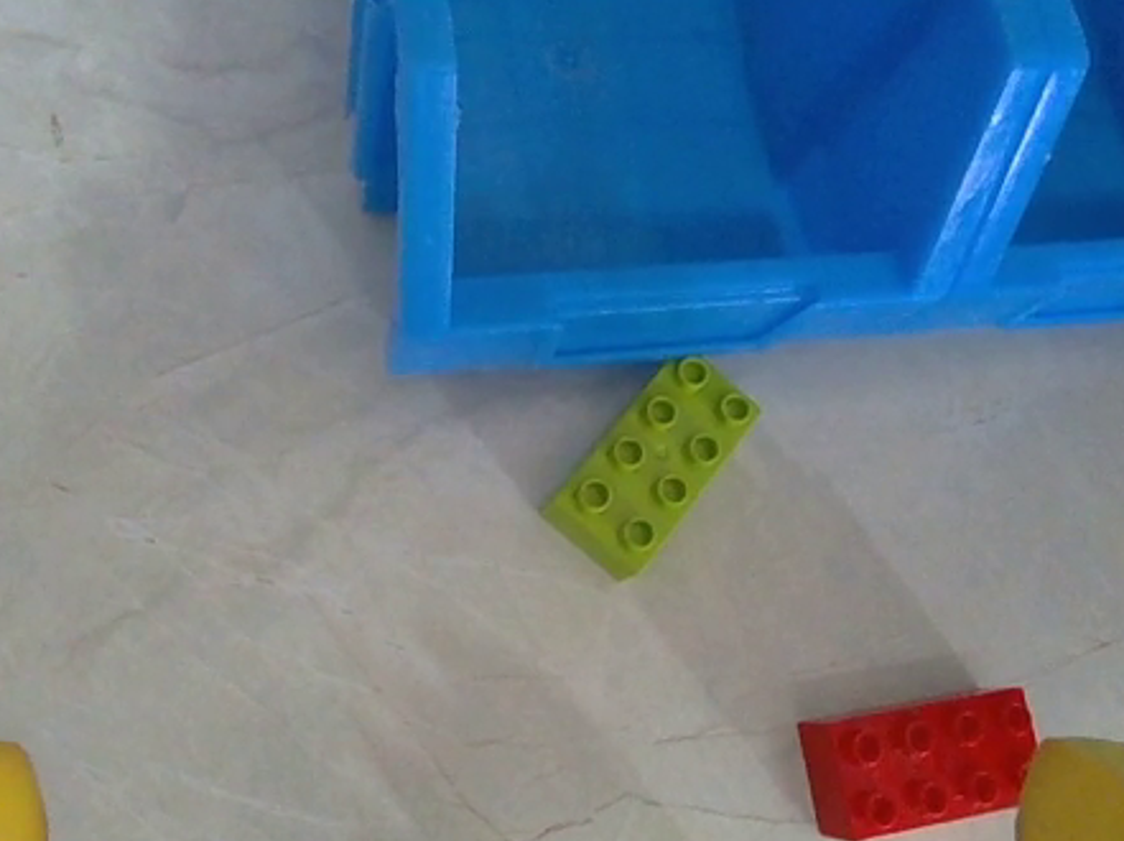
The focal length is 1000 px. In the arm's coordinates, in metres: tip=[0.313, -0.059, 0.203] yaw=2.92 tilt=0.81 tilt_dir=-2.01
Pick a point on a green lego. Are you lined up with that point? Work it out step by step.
Green lego: pixel (653, 470)
Spot straight below the gripper: (370, 779)
Error right in the picture ≈ 0.074 m
Error up in the picture ≈ 0.082 m
Picture right, in the arm's axes = (cos(yaw), sin(yaw)) = (cos(2.92), sin(2.92)) = (-0.976, 0.220)
Picture up, in the arm's axes = (-sin(yaw), cos(yaw)) = (-0.220, -0.976)
Move = error right · picture right + error up · picture up = 0.074 · (-0.976, 0.220) + 0.082 · (-0.220, -0.976) = (-0.090, -0.064) m
Target = tip + move = (0.313, -0.059) + (-0.090, -0.064) = (0.223, -0.123) m
Distance to move = √((-0.090)² + (-0.064)²) = 0.110 m
Lined up (within 0.02 m)? 0.110 ≥ 0.02, so no
